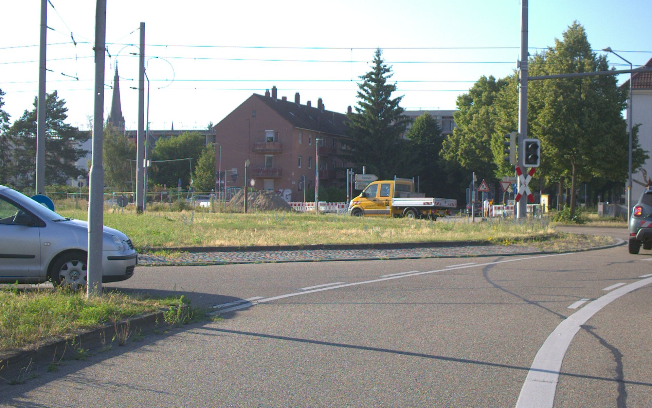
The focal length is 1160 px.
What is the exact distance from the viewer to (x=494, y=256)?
2513 centimetres

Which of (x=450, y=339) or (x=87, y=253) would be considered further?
(x=87, y=253)

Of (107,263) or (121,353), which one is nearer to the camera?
(121,353)

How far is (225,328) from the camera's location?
12.0m

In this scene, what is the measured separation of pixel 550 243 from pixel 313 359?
2146cm

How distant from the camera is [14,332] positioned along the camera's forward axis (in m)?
9.66

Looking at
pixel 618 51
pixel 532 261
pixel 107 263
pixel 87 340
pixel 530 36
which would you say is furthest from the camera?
pixel 618 51

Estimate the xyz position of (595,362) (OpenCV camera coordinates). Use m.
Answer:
(2.50, 1.49, 10.73)

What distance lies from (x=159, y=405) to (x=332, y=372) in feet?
6.63

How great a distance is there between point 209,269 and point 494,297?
17.4ft

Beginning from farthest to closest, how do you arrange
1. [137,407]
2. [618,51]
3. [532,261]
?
[618,51], [532,261], [137,407]

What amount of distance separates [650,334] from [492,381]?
13.5 ft

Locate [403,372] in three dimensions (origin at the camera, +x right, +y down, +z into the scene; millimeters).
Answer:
(669, 1430, 9713)

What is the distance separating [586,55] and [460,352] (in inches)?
2510

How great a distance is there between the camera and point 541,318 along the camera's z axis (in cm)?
1417

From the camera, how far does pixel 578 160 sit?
76054 mm

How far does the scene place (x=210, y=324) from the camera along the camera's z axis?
12.3 metres

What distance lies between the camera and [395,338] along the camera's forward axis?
11785 mm

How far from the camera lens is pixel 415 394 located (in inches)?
339

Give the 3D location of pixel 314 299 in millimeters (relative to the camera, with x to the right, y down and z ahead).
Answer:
(-124, 1294, 15204)

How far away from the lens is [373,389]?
8812 mm

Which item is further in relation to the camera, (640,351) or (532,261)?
(532,261)

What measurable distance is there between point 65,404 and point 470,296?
9465 mm
